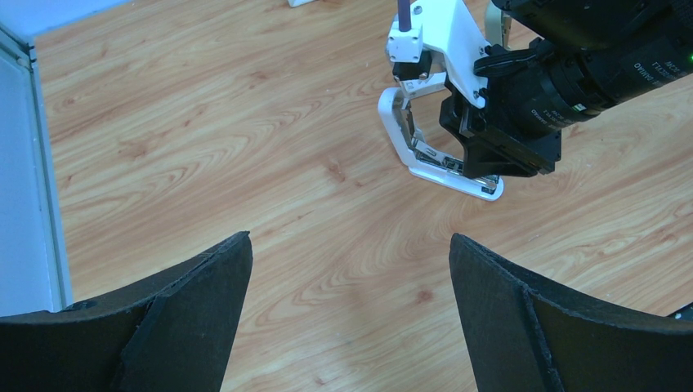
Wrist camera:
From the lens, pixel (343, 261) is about 0.38 m away.
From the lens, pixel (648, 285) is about 0.34 m away.
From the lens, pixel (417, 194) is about 0.40 m away.
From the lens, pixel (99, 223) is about 0.41 m away.
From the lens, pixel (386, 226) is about 0.39 m away.
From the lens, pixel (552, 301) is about 0.08 m away.
